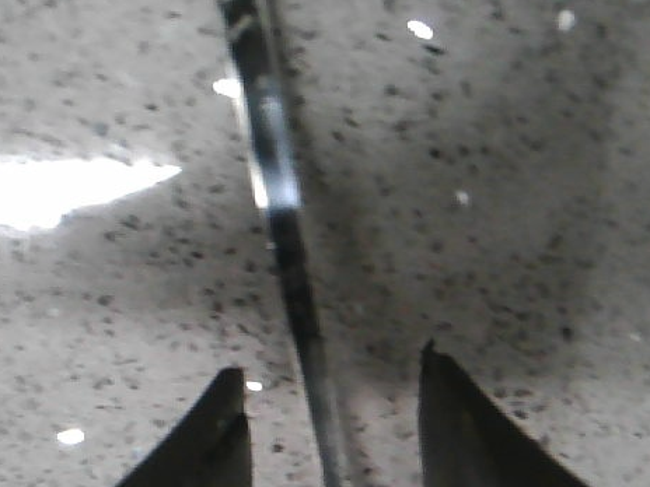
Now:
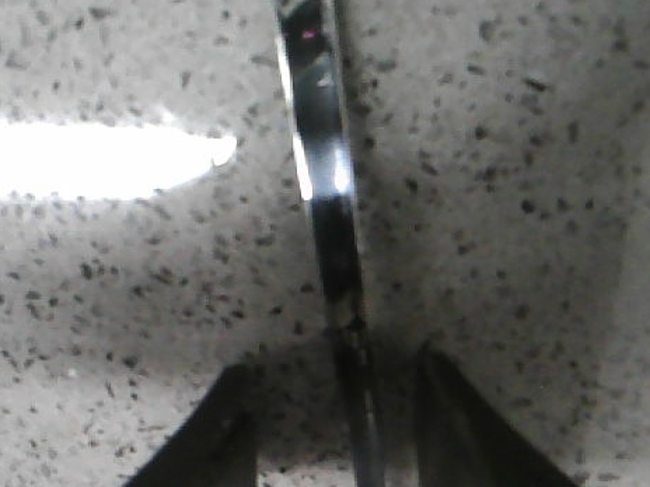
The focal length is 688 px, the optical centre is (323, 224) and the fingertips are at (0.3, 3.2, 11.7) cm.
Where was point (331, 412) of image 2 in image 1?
[281, 342]
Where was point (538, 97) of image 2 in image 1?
[435, 59]
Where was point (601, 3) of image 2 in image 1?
out of view
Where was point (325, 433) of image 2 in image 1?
[277, 361]
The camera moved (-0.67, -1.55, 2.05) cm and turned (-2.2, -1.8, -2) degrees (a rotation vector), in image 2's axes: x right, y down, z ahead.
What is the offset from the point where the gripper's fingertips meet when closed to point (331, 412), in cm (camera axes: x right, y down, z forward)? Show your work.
In image 1: (281, 342)
Lens distortion: small
With the camera's turn undone = (281, 342) rotated by (2.2, 1.8, 2) degrees = (299, 314)
Parallax in y = 314 − 412 = -98 px
Pixels from centre = 314 − 224 = 90 px
Depth = (focal length × move down − pixels from centre × move ahead) / parallax = (688 × (-1.55) − 90 × 2.05) / (-98) = (-1066.4 − 184.5) / (-98) = -1250.9 / (-98) = 12.8 cm
Right of the camera = (x − centre x) × depth / focal length = (331 − 323) × 12.8 / 688 = 0.1 cm
Down from the camera = (y − centre y) × depth / focal length = (412 − 224) × 12.8 / 688 = 3.5 cm
From the fingertips = (right, down, depth) − fingertips = (0.1, 3.5, 12.8) − (0.3, 3.2, 11.7) = (-0.2, 0.3, 1.1) cm
Between the fingers? maybe
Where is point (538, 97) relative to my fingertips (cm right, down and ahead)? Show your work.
In image 1: (435, 59)
Lens distortion: small
With the camera's turn undone = (435, 59) rotated by (2.2, 1.8, 2) degrees = (465, 34)
Parallax in x = 465 − 538 = -73 px
Pixels from centre = 465 − 323 = 142 px
Depth = (focal length × move right − pixels from centre × move ahead) / parallax = (688 × (-0.67) − 142 × 2.05) / (-73) = (-460.96 − 291.1) / (-73) = -752.06 / (-73) = 10.3 cm
Right of the camera = (x − centre x) × depth / focal length = (538 − 323) × 10.3 / 688 = 3.2 cm
Down from the camera = (y − centre y) × depth / focal length = (97 − 224) × 10.3 / 688 = -1.9 cm
From the fingertips = (right, down, depth) − fingertips = (3.2, -1.9, 10.3) − (0.3, 3.2, 11.7) = (2.9, -5.1, -1.4) cm
Between the fingers? no
